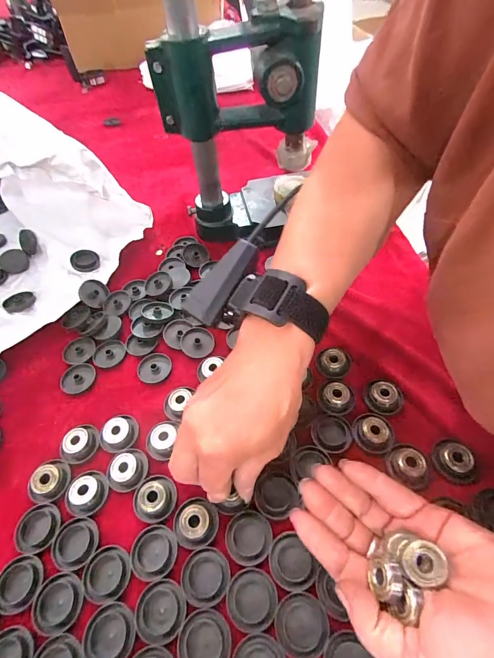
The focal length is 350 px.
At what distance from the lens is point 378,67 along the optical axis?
21.0 centimetres

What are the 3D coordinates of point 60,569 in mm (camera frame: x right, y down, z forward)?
(-131, 169, 244)

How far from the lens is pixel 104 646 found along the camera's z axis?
22.0 centimetres

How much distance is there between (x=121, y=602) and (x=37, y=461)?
0.136 m

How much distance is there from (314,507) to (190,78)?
37.2 cm

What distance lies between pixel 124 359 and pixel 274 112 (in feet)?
0.965

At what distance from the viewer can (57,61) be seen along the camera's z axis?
1.038 m

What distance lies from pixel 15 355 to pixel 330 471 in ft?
1.053

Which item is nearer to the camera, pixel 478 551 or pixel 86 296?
pixel 478 551

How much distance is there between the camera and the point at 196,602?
0.227 metres

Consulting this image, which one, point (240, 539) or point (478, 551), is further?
point (240, 539)

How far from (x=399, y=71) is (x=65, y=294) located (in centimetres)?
37.7

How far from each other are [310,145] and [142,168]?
332mm

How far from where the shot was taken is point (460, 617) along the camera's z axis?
160 mm

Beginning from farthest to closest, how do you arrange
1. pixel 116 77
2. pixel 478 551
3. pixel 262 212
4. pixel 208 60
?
pixel 116 77 → pixel 262 212 → pixel 208 60 → pixel 478 551

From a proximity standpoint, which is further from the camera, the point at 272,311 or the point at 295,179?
the point at 295,179

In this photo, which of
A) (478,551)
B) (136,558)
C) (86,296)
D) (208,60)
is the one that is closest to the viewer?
(478,551)

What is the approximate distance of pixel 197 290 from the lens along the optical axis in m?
0.257

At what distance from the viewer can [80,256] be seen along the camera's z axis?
0.426 meters

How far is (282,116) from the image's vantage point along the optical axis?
357 mm

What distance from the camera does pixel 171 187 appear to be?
0.536m

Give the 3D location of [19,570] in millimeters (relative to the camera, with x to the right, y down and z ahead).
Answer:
(-161, 171, 245)

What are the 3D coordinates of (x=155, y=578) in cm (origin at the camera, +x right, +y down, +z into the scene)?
(-6.2, 16.9, 23.6)
